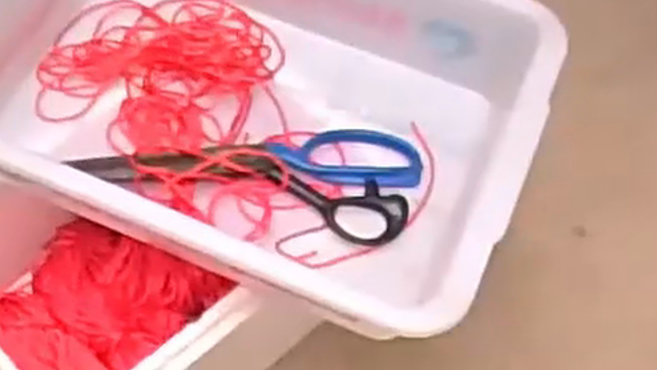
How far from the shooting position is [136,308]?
0.78m

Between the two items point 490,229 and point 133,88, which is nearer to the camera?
point 490,229

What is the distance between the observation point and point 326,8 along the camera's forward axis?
2.800ft

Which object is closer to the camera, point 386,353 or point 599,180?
point 386,353

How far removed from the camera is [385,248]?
2.451ft

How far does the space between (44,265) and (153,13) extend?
0.23 m

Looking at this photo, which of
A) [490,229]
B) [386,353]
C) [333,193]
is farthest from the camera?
[386,353]

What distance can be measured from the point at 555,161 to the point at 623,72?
0.493ft

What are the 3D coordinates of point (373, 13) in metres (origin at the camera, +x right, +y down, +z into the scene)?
(0.036, -0.140, 0.842)

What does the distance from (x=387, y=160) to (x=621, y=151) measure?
345 millimetres

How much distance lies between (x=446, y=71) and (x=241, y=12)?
7.05 inches

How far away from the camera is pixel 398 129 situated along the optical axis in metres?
0.81

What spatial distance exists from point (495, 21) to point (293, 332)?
29.9 centimetres

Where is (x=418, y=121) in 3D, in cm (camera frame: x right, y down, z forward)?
(7.0, -5.0, 81.6)

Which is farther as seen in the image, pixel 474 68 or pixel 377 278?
pixel 474 68

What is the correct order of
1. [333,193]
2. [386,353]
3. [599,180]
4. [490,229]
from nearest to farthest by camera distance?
[490,229] → [333,193] → [386,353] → [599,180]

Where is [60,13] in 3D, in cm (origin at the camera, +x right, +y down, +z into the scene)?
(-22.0, -14.0, 82.7)

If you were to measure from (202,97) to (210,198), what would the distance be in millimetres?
95

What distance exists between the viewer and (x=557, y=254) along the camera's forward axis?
3.144 ft

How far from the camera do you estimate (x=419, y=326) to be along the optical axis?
2.136 feet

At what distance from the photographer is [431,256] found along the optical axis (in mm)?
735

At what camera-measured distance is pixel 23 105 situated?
783 millimetres

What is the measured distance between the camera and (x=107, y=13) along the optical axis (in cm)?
84.9
